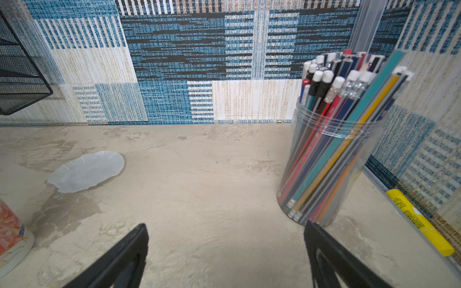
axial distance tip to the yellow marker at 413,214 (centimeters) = 12
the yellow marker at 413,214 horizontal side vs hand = right
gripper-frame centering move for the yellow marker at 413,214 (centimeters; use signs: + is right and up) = 29, -12
